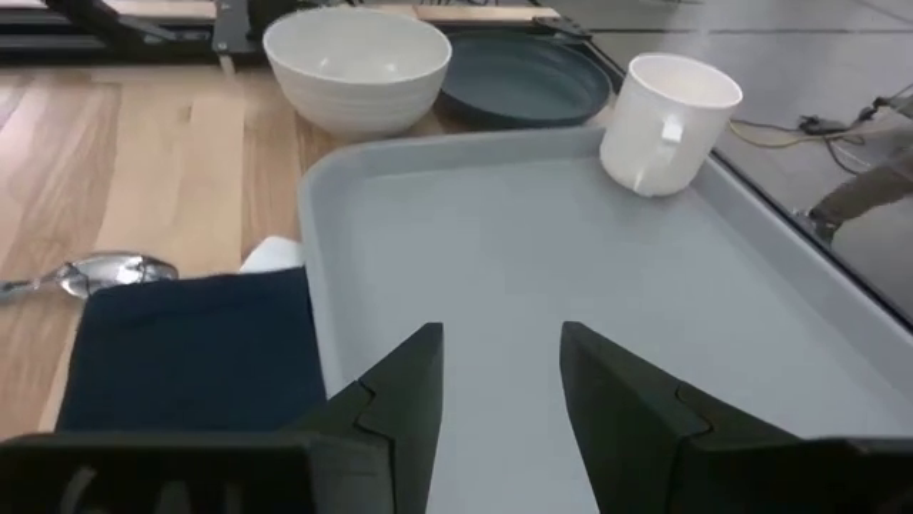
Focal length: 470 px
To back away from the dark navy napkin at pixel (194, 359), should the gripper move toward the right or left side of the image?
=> right
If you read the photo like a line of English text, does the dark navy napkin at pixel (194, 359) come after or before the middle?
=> before
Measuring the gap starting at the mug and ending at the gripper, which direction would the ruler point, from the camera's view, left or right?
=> left
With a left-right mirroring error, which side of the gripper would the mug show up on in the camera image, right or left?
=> left
